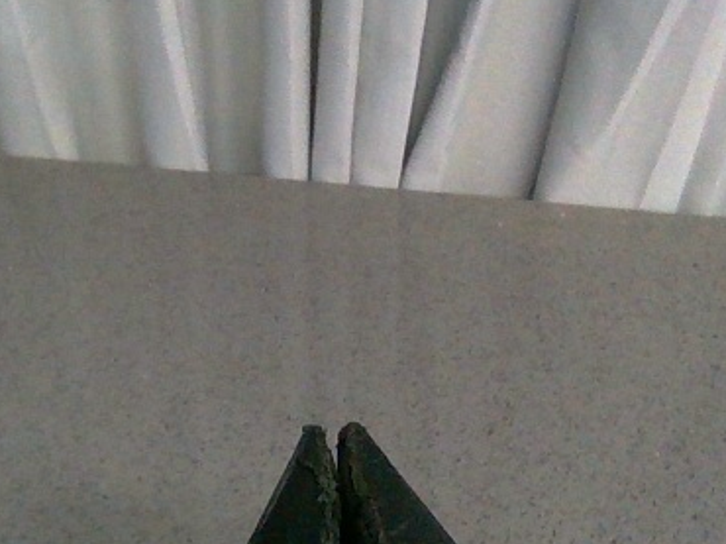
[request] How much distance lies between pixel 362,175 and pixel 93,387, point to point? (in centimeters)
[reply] roughly 28.0 centimeters
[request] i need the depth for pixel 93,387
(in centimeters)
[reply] roughly 42.9 centimeters
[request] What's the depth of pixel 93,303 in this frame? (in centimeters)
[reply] roughly 49.3 centimeters
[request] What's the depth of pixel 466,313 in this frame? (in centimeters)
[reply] roughly 49.7 centimeters
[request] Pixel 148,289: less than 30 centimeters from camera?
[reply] no
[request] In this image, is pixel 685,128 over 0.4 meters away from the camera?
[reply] yes
